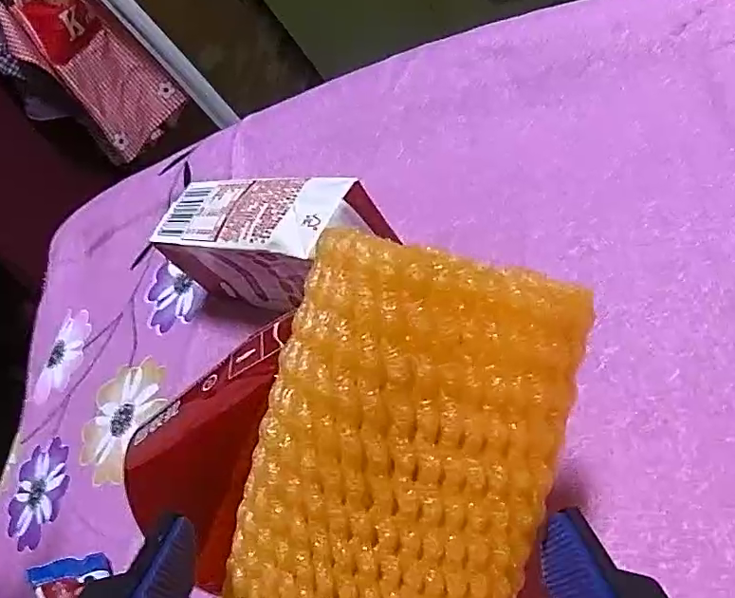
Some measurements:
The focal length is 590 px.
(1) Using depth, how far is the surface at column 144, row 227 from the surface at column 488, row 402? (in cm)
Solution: approximately 32.3 cm
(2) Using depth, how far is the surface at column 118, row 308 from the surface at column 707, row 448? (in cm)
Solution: approximately 32.6 cm
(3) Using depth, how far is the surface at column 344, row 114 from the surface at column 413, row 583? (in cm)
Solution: approximately 25.5 cm
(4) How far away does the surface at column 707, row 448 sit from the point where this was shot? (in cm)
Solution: approximately 13.5 cm
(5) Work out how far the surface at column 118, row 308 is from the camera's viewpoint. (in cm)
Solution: approximately 34.5 cm
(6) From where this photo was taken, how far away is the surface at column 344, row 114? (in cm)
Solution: approximately 30.5 cm
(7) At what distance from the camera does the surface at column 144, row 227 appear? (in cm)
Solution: approximately 36.8 cm
